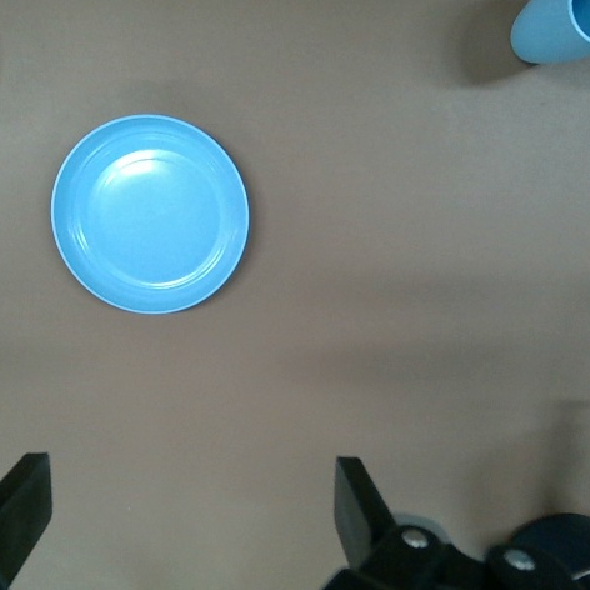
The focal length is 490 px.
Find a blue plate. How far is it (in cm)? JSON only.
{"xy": [149, 205], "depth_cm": 50.0}
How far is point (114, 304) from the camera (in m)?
0.511
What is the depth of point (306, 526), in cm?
59.0
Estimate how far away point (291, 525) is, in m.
0.590
